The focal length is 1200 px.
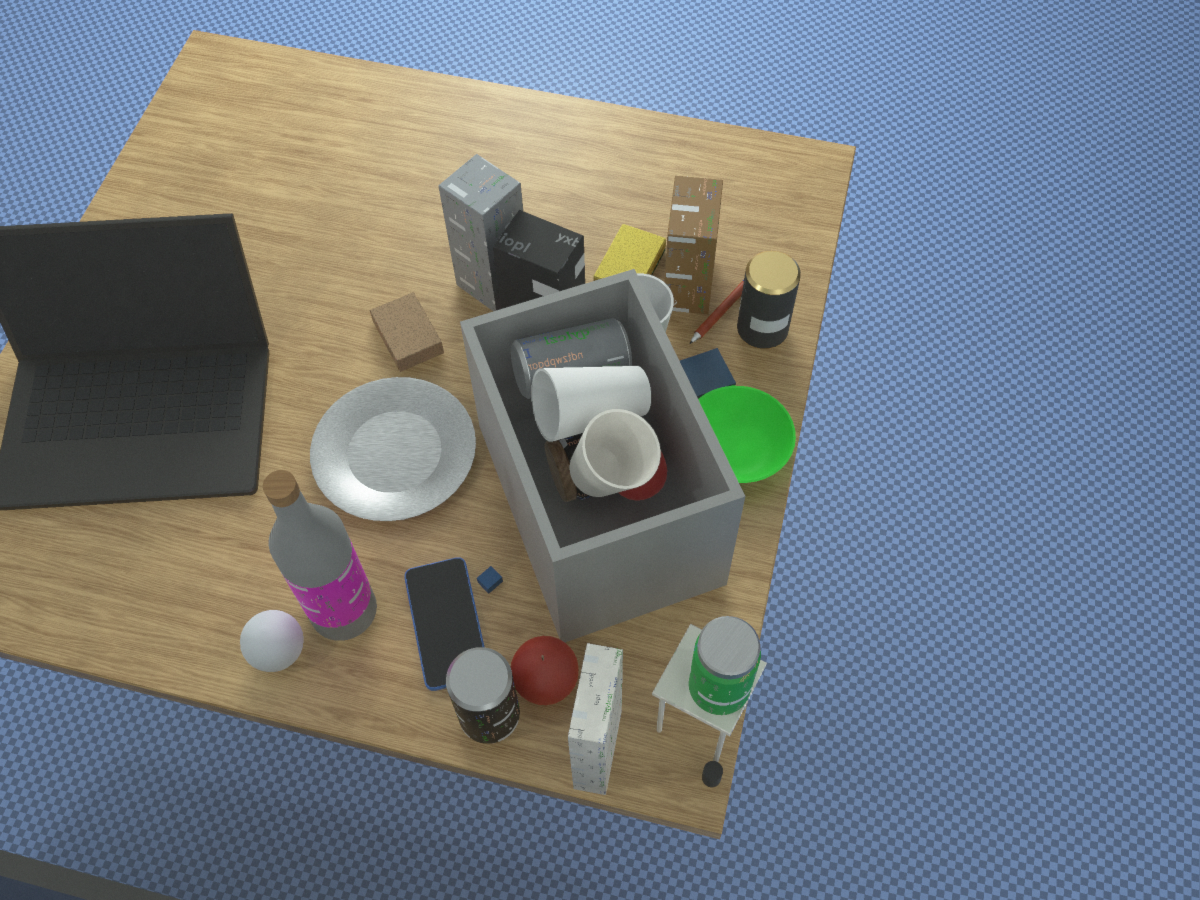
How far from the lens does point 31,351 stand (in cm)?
150.9

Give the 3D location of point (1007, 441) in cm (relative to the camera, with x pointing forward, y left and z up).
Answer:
(220.0, -74.5, 1.6)

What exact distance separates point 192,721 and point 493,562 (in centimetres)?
84.3

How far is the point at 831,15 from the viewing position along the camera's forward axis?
9.046 ft

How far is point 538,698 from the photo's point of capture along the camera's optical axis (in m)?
1.26

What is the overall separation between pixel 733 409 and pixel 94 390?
791mm

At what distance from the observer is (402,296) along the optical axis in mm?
1545

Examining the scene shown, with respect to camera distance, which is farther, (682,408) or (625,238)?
(625,238)

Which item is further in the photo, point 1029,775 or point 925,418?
point 925,418

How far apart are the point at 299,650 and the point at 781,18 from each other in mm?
2025

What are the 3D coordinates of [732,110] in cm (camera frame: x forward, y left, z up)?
(261.4, -28.8, 73.7)

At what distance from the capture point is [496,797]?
189.2 centimetres

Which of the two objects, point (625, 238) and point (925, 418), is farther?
point (925, 418)

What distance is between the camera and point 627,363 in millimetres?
1321

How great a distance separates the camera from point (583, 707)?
110.6 centimetres

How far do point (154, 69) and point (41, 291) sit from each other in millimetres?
1444

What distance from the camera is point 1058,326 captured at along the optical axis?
2.33m

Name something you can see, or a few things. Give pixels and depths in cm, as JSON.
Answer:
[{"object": "laptop", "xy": [131, 362], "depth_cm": 151.4}, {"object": "phone", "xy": [442, 616], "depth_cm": 134.7}]
